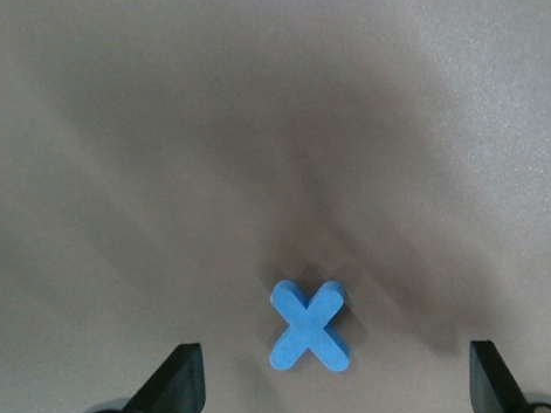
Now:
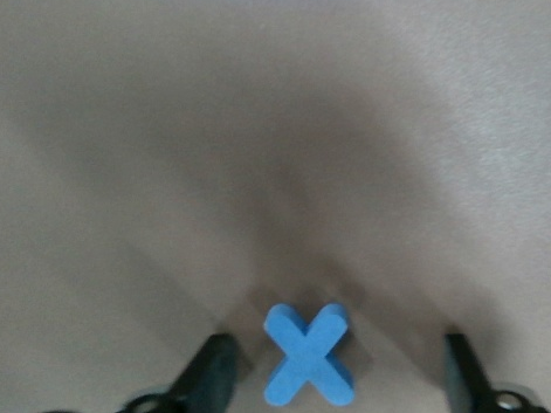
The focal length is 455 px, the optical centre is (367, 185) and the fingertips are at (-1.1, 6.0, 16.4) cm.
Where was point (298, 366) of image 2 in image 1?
[300, 336]
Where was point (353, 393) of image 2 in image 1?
[349, 361]
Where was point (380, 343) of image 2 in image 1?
[376, 316]
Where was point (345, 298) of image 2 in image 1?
[344, 276]
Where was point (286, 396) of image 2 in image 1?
[288, 361]
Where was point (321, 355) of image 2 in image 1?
[320, 326]
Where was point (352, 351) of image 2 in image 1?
[349, 324]
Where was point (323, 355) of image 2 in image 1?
[322, 326]
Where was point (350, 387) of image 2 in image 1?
[346, 356]
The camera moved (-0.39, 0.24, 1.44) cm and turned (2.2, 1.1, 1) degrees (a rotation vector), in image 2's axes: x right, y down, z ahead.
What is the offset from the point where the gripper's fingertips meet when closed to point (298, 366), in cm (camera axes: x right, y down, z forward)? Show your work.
Same point in image 1: (300, 336)
Lens distortion: small
Without the rotation = (300, 336) rotated by (-2.2, -1.1, -1) degrees = (293, 357)
Disparity in y = 357 - 366 = -9 px, too small to triangulate
Depth ≈ 14.5 cm
Right of the camera = (x - centre x) × depth / focal length = (298 - 367) × 14.5 / 455 = -2.2 cm
Down from the camera = (y - centre y) × depth / focal length = (366 - 185) × 14.5 / 455 = 5.8 cm
From the fingertips = (right, down, depth) - fingertips = (-2.2, 5.8, 14.5) - (-1.1, 6.0, 16.4) = (-1.1, -0.2, -1.9) cm
Between the fingers? yes
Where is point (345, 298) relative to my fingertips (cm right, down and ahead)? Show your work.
Same point in image 1: (344, 276)
Lens distortion: small
Without the rotation = (344, 276) rotated by (-2.2, -1.1, -1) degrees = (337, 295)
Disparity in x = 337 - 345 = -8 px, too small to triangulate
Depth ≈ 14.8 cm
Right of the camera = (x - centre x) × depth / focal length = (345 - 367) × 14.8 / 455 = -0.7 cm
Down from the camera = (y - centre y) × depth / focal length = (298 - 185) × 14.8 / 455 = 3.7 cm
From the fingertips = (right, down, depth) - fingertips = (-0.7, 3.7, 14.8) - (-1.1, 6.0, 16.4) = (0.4, -2.3, -1.6) cm
Between the fingers? no
